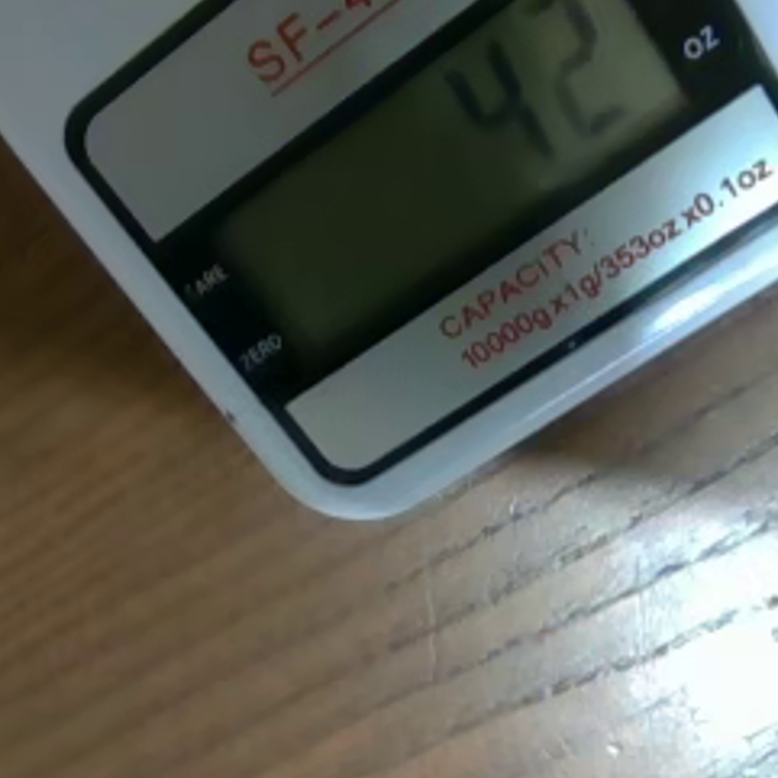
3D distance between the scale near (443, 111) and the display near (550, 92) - 0.01 m
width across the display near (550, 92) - 0.02 m
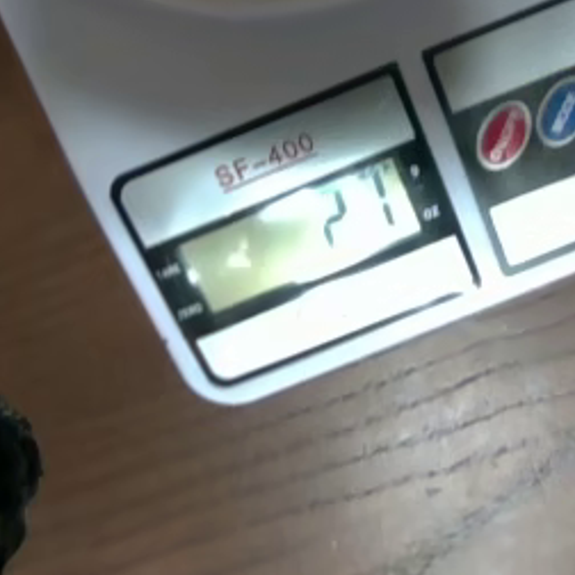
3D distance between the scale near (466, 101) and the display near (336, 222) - 0.04 m
